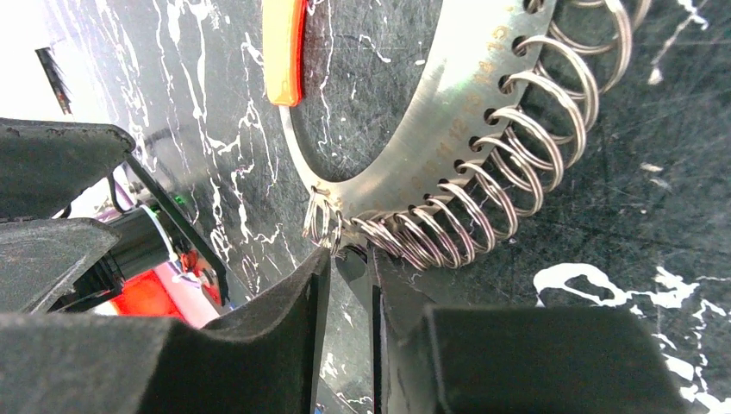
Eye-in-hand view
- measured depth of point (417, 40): 10 cm
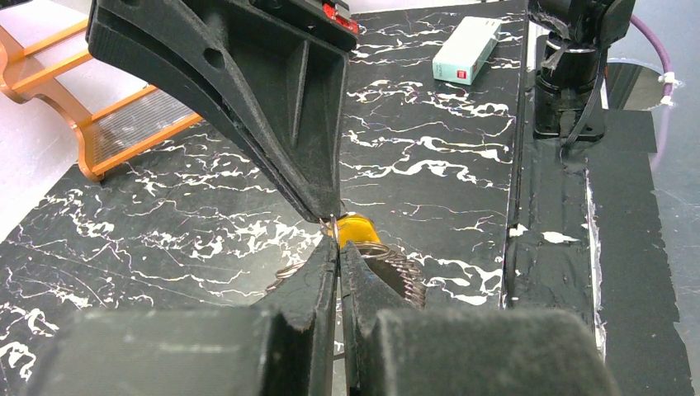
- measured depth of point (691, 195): 33 cm
